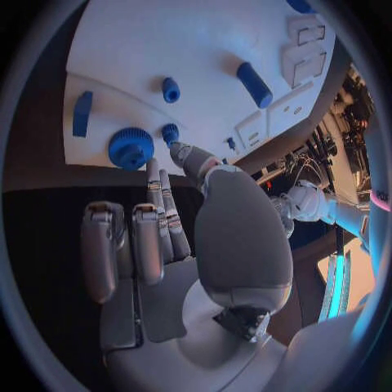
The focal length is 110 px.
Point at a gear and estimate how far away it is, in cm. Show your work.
Pixel: (129, 148)
Opposite edges: (131, 127), (131, 170)
Size in pixels = 170 - 127 = 43 px
True size ≈ 4.7 cm
Depth = focal length * true size / size in pixels = 110 * 4.7 / 43 = 12.0 cm
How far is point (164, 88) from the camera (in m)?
0.069
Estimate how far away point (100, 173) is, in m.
0.159
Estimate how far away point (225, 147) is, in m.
0.235
